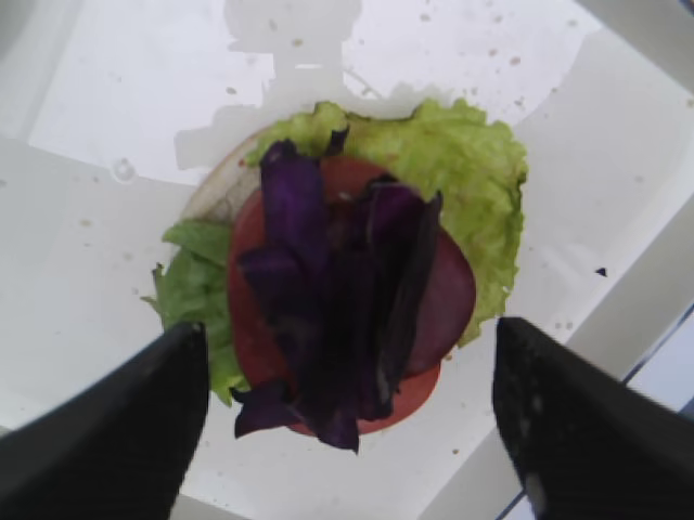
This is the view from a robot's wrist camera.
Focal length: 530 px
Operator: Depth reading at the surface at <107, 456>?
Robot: 75 mm or so.
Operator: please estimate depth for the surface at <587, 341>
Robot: 202 mm from the camera.
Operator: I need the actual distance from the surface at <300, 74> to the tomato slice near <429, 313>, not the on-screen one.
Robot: I get 82 mm.
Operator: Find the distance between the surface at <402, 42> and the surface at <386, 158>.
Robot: Somewhere around 36 mm.
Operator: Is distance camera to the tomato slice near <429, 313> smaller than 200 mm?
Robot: yes
